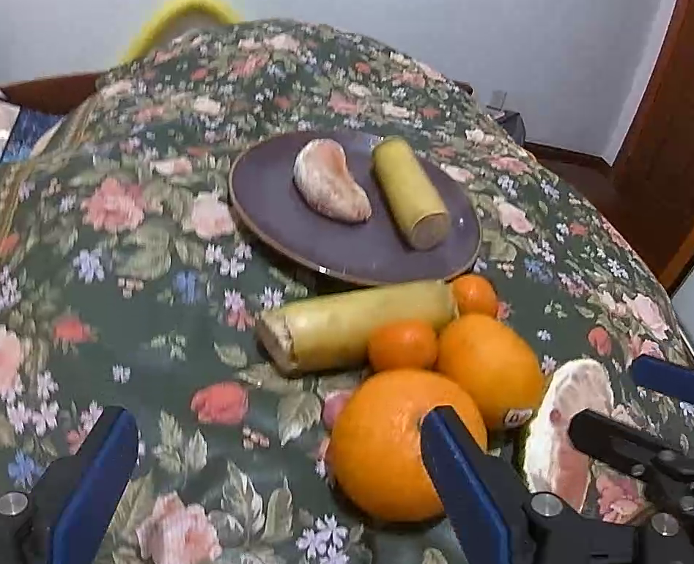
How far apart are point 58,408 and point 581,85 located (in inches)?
91.14

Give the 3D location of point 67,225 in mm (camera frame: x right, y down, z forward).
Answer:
(-185, -39, 257)

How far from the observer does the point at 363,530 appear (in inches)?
6.73

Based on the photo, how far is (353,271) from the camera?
28.7 cm

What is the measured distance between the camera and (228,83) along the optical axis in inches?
21.73

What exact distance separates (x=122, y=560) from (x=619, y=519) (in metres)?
0.25

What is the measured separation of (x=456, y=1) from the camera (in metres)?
1.43

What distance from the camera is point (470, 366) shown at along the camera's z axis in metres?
0.20

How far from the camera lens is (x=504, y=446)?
0.695 ft

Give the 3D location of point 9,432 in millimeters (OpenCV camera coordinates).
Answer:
(-154, 70, 156)

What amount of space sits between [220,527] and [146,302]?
131 mm

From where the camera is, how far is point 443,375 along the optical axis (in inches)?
8.20

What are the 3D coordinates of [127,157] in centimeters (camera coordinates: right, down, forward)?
(-18.0, -10.6, 33.3)

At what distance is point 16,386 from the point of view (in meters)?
0.17

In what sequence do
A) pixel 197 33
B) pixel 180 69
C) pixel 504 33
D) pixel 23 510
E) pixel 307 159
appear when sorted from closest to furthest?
pixel 23 510 → pixel 307 159 → pixel 180 69 → pixel 197 33 → pixel 504 33

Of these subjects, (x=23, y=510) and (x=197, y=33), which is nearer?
(x=23, y=510)

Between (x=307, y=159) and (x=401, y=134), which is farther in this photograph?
(x=401, y=134)

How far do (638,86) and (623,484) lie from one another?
7.884 feet

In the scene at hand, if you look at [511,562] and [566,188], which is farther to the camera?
[566,188]

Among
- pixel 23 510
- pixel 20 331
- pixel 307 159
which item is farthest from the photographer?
pixel 307 159

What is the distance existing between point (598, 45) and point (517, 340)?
2153mm

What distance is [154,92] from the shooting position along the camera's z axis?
54.9cm

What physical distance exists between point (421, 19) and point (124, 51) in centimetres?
106.5
